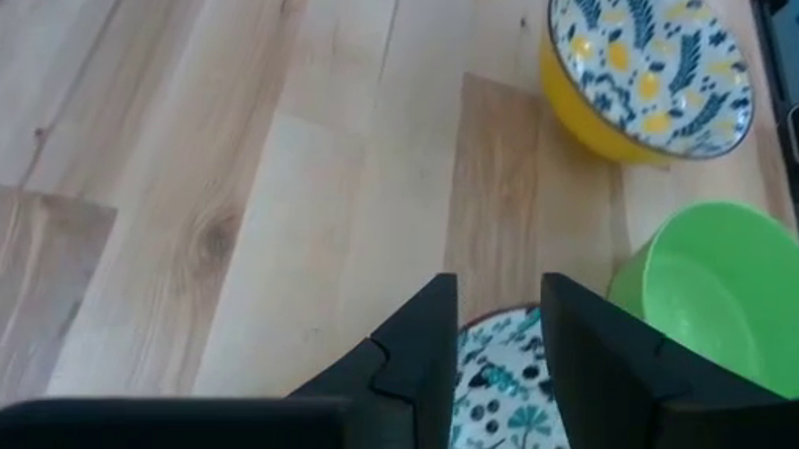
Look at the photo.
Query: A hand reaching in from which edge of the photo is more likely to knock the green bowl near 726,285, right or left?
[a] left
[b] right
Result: b
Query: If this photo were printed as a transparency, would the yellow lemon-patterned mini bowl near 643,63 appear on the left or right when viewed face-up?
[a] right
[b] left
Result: a
